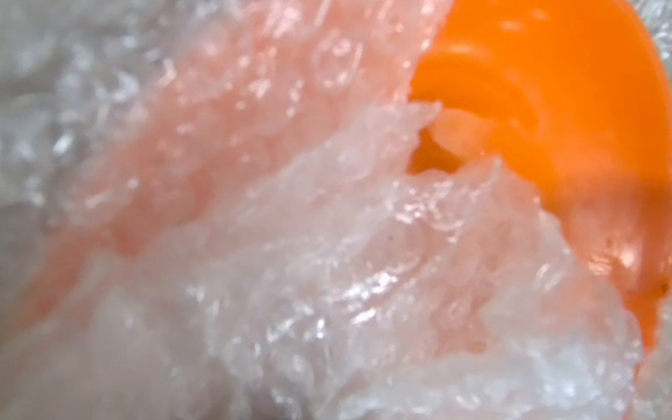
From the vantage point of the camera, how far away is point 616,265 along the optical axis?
4.98 inches

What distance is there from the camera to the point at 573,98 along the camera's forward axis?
11.1 centimetres

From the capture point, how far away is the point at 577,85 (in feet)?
0.362

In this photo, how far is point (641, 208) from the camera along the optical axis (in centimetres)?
12.5

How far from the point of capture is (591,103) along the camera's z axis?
0.113 m

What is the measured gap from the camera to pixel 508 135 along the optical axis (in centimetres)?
10.6

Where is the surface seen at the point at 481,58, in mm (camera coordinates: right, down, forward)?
(28, -29, 99)

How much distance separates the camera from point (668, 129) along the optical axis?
123 millimetres

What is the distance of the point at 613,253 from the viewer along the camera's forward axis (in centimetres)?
12.6

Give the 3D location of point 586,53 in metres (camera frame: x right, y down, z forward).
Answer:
(0.054, -0.032, 0.109)

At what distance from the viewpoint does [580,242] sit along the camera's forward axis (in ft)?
0.395
